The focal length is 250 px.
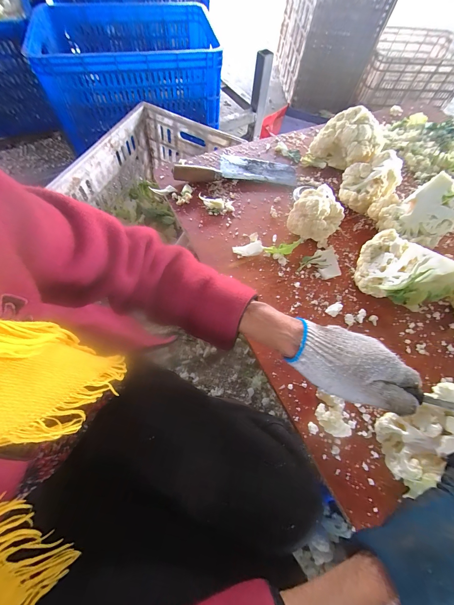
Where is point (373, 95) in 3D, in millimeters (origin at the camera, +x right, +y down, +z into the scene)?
(690, -974, 1169)

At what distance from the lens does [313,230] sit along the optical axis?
0.423 metres

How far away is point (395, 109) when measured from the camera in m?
0.686

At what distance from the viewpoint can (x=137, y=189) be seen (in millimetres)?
808

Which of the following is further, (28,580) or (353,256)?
(353,256)

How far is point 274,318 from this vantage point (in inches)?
10.17

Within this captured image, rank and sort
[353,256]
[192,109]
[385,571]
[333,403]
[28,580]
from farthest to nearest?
[192,109] > [353,256] > [333,403] > [385,571] > [28,580]

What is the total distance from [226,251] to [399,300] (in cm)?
28.0

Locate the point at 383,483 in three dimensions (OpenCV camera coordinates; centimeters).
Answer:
(19.3, 22.3, 30.7)

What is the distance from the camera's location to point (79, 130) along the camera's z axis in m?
0.747

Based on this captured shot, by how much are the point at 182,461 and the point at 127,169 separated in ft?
2.668

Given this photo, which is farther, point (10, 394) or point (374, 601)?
point (374, 601)

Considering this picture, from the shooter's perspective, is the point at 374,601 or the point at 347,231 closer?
the point at 374,601

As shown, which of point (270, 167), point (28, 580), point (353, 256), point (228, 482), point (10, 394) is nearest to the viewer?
point (10, 394)

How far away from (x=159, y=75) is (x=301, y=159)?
1.593ft

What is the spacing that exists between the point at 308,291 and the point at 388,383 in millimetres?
203

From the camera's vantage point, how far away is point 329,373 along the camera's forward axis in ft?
0.768

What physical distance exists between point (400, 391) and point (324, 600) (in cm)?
17.3

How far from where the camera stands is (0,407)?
0.112 m

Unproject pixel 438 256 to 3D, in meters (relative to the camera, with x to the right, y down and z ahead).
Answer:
(0.284, -0.062, 0.334)

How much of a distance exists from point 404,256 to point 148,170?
0.840 m

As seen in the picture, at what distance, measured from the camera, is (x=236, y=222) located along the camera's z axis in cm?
47.8

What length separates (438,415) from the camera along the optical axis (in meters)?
0.274
